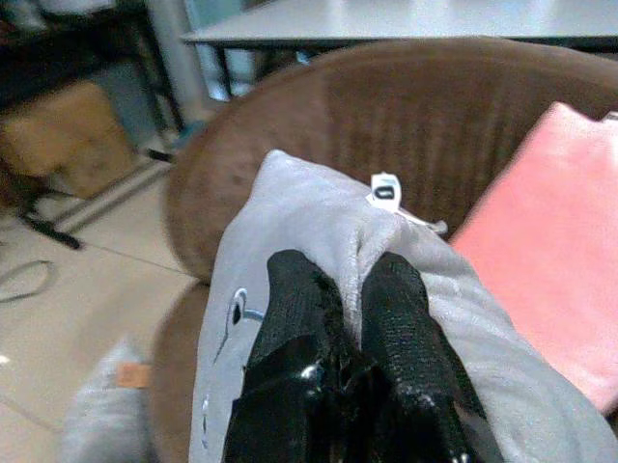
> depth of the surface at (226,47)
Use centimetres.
93.2 centimeters.
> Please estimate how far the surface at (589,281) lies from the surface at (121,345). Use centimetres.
71.1 centimeters.
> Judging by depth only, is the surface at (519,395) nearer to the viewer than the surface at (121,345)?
Yes.
